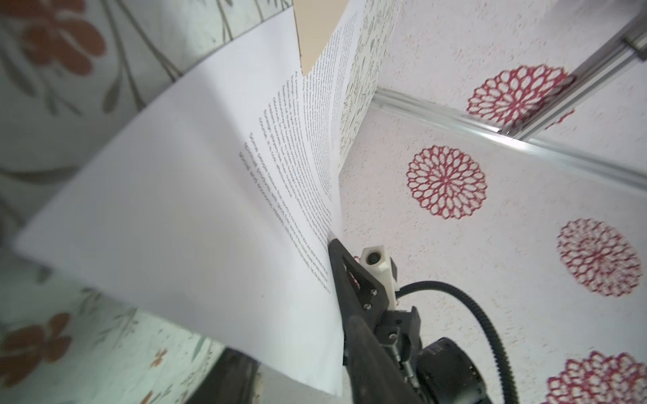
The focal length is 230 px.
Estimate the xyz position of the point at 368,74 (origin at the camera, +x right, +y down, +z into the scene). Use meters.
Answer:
(0.119, -0.219, 0.419)

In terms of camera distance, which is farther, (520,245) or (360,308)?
(520,245)

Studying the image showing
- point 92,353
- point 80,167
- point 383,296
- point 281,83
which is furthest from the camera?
point 383,296

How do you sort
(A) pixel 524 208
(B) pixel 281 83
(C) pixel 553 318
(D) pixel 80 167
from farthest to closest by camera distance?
1. (A) pixel 524 208
2. (C) pixel 553 318
3. (B) pixel 281 83
4. (D) pixel 80 167

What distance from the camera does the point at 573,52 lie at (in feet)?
1.450

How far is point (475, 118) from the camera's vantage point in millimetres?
638

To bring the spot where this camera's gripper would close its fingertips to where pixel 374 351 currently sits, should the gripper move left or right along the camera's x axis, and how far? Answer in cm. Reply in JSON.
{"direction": "right", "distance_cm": 2.2}

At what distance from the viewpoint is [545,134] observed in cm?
58.6

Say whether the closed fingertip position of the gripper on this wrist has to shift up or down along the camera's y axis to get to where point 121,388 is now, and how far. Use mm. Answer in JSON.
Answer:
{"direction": "down", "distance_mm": 27}

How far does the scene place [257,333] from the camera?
5.29 inches

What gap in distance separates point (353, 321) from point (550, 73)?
0.706 m

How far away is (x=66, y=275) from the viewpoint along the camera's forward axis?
60 mm

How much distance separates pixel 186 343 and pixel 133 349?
49 mm

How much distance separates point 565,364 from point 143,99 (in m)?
0.800

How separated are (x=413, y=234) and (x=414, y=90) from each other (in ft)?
1.283

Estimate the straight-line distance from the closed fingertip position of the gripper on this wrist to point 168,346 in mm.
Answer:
80

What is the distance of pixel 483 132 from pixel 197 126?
787 mm

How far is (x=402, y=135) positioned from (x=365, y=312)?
601 mm

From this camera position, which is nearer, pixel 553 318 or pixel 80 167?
pixel 80 167

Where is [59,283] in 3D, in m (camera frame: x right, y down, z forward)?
(-0.064, 0.021, 0.059)

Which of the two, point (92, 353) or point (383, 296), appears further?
point (383, 296)

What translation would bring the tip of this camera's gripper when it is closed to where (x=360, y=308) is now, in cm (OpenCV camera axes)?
(5.0, 3.8, 10.3)

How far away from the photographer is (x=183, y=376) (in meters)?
0.154

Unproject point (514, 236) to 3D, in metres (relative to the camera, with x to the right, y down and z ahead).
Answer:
(0.524, 0.085, 0.561)

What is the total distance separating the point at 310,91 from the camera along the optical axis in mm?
171

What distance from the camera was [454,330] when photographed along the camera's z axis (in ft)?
1.666

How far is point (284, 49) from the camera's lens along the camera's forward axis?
0.119m
